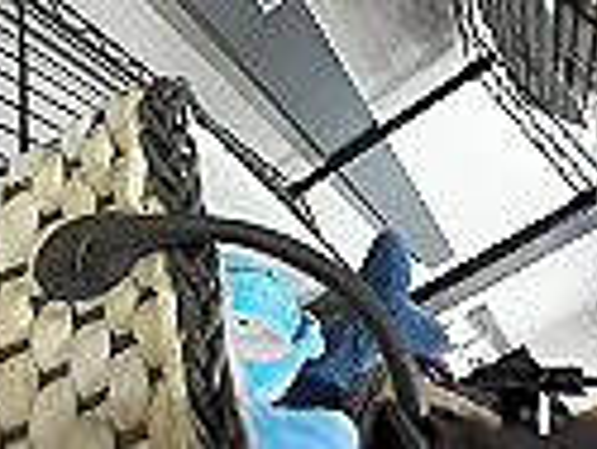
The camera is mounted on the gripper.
distance camera pixel (x=198, y=45)
Answer: 25.6 inches
For this image, determine the depth of pixel (x=117, y=64).
Answer: 23.2 inches
Please identify which of pixel (x=441, y=150) and pixel (x=193, y=50) is nearest the camera.
Answer: pixel (x=193, y=50)
